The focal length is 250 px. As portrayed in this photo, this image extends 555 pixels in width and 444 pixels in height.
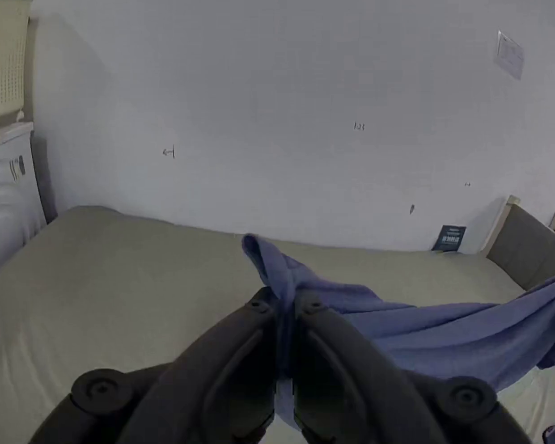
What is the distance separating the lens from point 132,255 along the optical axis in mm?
721

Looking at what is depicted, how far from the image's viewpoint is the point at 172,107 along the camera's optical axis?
73.9 centimetres

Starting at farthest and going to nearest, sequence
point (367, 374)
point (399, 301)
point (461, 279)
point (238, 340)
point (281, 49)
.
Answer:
point (461, 279) → point (399, 301) → point (281, 49) → point (238, 340) → point (367, 374)

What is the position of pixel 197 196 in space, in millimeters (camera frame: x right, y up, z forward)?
(-295, 88, 909)

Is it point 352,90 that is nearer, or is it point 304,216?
point 352,90

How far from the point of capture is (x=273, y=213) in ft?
3.127

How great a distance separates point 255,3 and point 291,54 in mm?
208

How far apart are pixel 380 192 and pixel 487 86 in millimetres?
675

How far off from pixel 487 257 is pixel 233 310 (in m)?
1.289

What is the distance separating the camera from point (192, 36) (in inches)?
24.52

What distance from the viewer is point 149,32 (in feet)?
1.968

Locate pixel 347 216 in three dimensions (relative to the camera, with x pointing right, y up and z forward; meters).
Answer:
(0.274, 0.019, 0.975)

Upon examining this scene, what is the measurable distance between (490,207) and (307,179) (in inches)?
39.37

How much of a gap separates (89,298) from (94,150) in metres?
0.583

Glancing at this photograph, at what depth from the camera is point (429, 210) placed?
0.987 meters

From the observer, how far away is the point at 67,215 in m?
0.771

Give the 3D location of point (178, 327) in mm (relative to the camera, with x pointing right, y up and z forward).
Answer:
(-238, -260, 560)

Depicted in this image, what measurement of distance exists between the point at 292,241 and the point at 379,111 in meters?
0.582

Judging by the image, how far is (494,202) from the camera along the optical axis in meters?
0.990

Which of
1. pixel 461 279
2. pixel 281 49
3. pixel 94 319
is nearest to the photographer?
pixel 94 319

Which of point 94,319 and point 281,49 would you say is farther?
point 281,49

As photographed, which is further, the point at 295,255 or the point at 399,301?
the point at 295,255

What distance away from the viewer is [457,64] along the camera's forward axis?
26.16 inches
